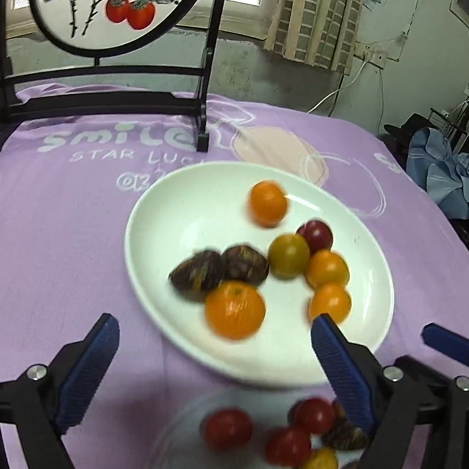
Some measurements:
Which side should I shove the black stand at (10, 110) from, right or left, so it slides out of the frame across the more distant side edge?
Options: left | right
left
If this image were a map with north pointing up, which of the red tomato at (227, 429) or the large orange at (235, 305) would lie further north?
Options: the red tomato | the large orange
the large orange
